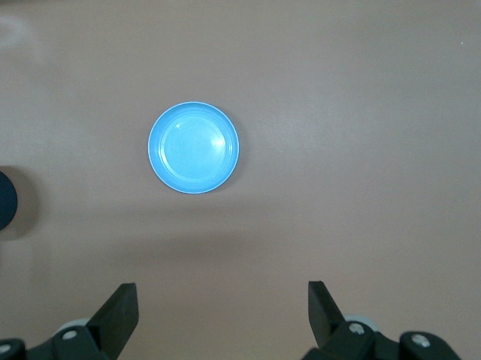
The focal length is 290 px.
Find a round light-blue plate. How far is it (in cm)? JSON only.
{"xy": [192, 139], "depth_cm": 63.5}
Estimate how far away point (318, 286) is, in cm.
13.9
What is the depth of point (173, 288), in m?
0.67
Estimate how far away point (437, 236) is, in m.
0.64
